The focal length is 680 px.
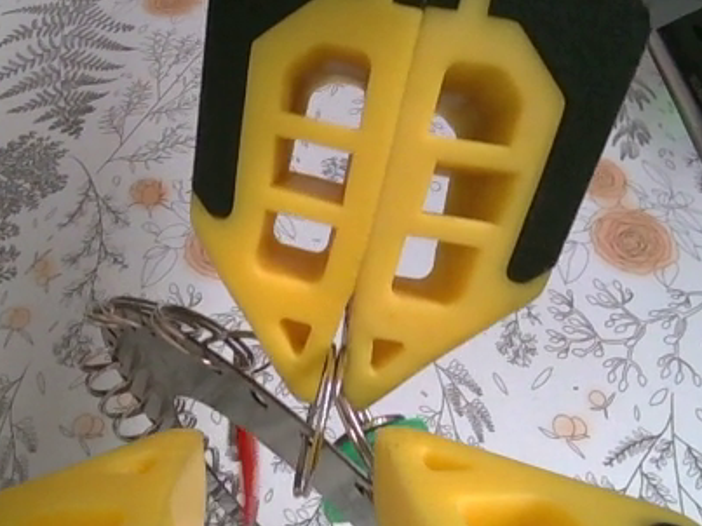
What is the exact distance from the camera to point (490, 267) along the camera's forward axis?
98 mm

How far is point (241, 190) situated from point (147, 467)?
0.038 m

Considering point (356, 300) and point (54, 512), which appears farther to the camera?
point (356, 300)

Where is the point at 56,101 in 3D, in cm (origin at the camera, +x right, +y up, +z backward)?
(-18.1, 9.9, -39.5)

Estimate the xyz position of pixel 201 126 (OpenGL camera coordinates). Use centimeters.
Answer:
(-2.1, 1.9, -9.1)

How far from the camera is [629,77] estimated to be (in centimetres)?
8.5

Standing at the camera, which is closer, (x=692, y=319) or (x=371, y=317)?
(x=371, y=317)

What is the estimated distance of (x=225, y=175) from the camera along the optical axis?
3.67 inches

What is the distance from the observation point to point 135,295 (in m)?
0.323

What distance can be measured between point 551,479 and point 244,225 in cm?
5.0

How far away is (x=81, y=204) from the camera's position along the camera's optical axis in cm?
35.2

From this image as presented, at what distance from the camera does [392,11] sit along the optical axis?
0.271ft

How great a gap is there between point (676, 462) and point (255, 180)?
0.259 m

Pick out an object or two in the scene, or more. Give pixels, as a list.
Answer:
- key blade (223,392)

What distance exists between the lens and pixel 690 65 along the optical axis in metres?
0.413

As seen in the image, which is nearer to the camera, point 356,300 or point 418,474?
point 418,474

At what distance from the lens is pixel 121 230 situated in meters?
0.343

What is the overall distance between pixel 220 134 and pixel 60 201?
298 millimetres
